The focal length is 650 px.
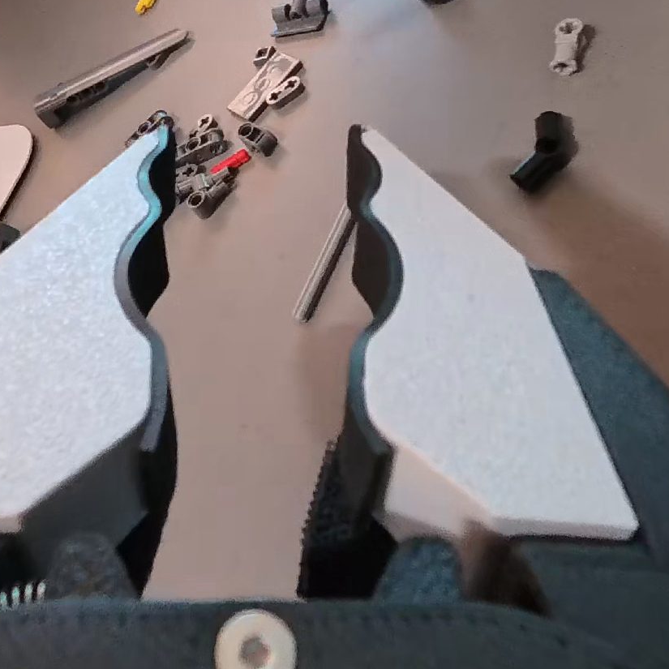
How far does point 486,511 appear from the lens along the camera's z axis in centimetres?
7.0

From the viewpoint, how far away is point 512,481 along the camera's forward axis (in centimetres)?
7.2

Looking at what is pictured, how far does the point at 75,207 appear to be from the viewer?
100 millimetres

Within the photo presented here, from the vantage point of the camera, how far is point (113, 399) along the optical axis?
75 mm

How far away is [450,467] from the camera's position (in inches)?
2.85

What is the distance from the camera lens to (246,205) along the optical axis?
0.23m

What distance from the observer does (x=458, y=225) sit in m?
0.10

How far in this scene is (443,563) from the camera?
6.5cm
